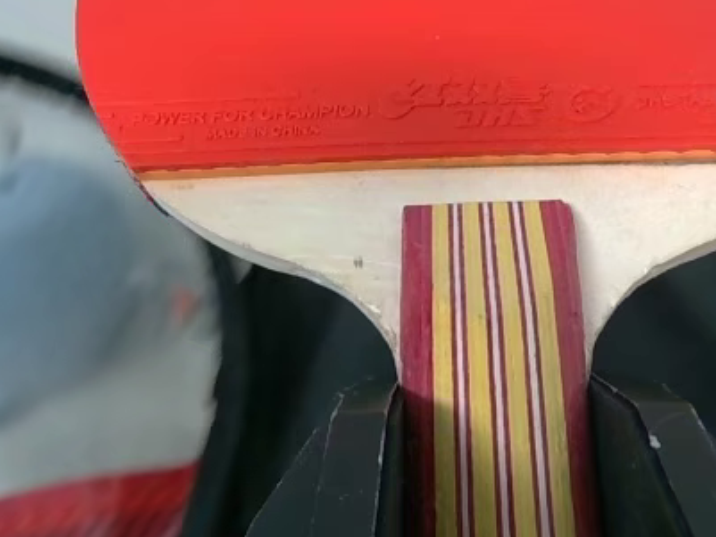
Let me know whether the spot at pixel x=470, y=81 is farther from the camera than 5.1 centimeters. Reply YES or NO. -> YES
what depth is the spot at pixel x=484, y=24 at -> roughly 11.4 centimeters
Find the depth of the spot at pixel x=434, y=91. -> roughly 11.3 centimeters
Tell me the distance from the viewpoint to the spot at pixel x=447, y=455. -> roughly 8.0 centimeters
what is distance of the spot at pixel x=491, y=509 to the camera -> roughly 7.5 centimeters
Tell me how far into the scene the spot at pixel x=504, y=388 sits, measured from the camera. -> roughly 8.4 centimeters
